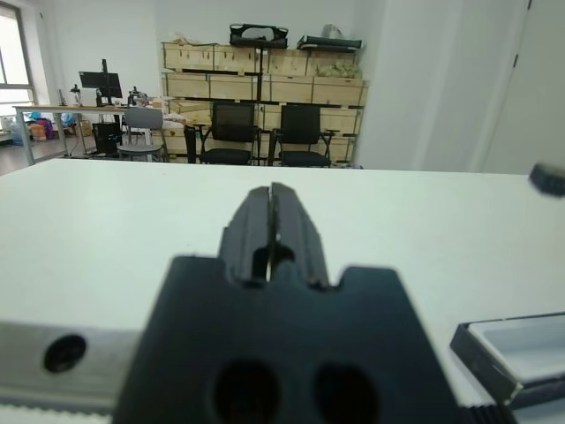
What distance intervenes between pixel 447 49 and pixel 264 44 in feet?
6.021

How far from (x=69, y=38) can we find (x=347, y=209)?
482.2cm

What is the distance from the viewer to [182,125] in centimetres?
272.0

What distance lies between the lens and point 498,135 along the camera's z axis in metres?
2.490

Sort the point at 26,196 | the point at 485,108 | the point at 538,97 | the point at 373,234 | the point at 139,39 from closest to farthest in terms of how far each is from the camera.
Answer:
the point at 373,234
the point at 26,196
the point at 538,97
the point at 485,108
the point at 139,39

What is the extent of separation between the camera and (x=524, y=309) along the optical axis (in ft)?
0.723

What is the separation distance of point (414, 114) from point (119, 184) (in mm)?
3022

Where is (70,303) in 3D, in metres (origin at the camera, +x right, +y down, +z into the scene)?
(-0.159, 0.071, 0.205)

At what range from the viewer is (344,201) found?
46.1 cm

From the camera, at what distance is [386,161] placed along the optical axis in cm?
292.5

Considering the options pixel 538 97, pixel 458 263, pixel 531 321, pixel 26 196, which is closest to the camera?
pixel 531 321

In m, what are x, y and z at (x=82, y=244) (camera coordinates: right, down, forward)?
(-0.210, 0.034, 0.291)

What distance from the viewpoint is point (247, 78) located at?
2.944 metres

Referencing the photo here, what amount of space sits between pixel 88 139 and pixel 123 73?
4.072 feet

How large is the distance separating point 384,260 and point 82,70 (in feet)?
15.647

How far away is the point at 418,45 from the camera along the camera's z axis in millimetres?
2516

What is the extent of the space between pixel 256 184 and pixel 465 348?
42.6 centimetres

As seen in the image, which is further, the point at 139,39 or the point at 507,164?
the point at 139,39

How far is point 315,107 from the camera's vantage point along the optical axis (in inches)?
113.39

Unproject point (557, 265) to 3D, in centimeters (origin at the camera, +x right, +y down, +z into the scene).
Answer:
(33.4, 6.0, 28.9)

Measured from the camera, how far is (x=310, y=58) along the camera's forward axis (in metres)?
2.968

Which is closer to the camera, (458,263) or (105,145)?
(458,263)

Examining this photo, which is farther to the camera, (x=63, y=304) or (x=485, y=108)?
(x=485, y=108)
